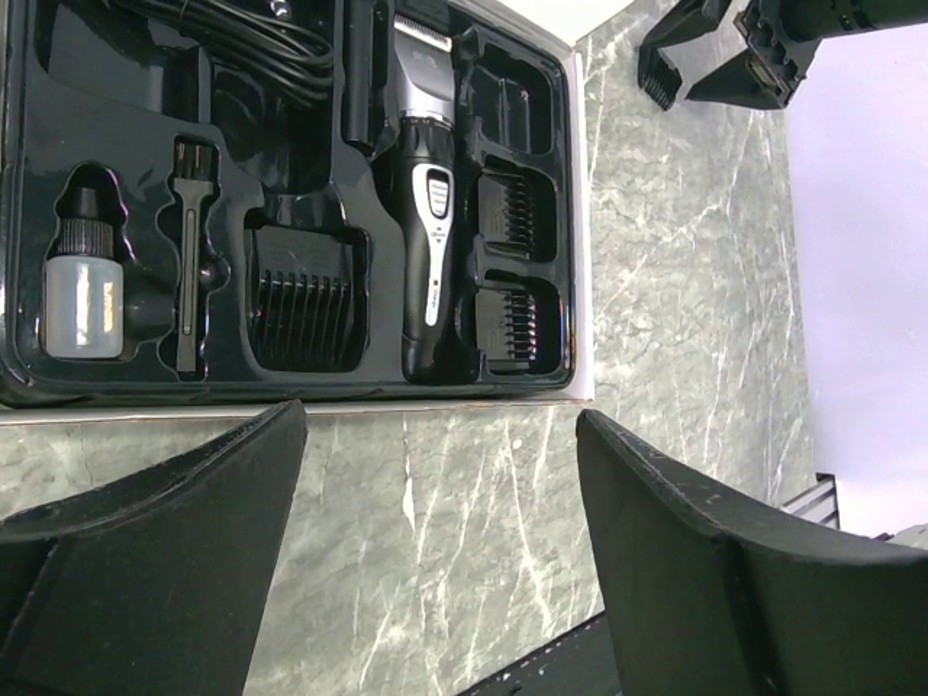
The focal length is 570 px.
1. Is the gripper situated to the left of the small bottle near (x=80, y=297)? Write 1 for yes and 0 for no.
0
2. Is the brush near (x=190, y=277) to the left or right of the gripper in the image?
Left
3. The hair clipper near (x=428, y=218) is the target. Does the small bottle near (x=80, y=297) need to go farther from the camera or closer to it to reach it? Answer with one word.
Farther
4. For avoiding the hair clipper near (x=428, y=218), which lateral direction is correct for the gripper?
Right
5. Can you tell me whether moving the gripper 11 cm forward would bring its fingertips beyond the brush near (x=190, y=277)? Write 1 for yes and 0 for no.
1
